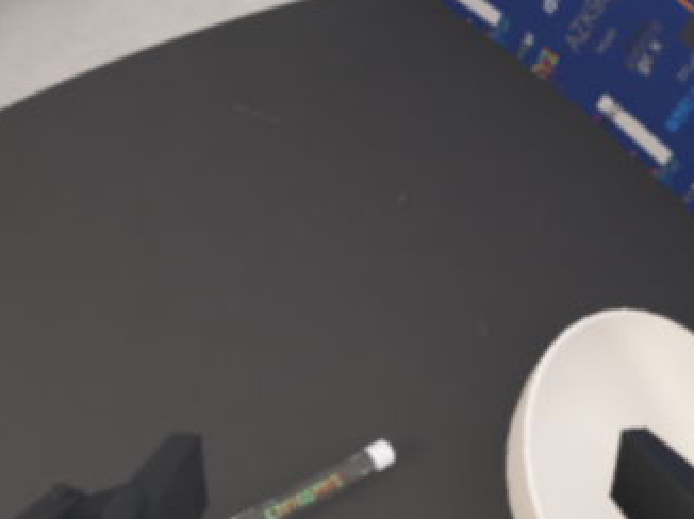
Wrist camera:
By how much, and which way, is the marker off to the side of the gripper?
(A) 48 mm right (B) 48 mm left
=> (B)
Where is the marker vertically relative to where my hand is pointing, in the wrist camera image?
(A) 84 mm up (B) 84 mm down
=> (B)
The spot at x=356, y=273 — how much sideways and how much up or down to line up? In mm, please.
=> 16 mm left and 12 mm up
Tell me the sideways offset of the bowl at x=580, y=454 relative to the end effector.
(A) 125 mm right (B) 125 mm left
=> (A)
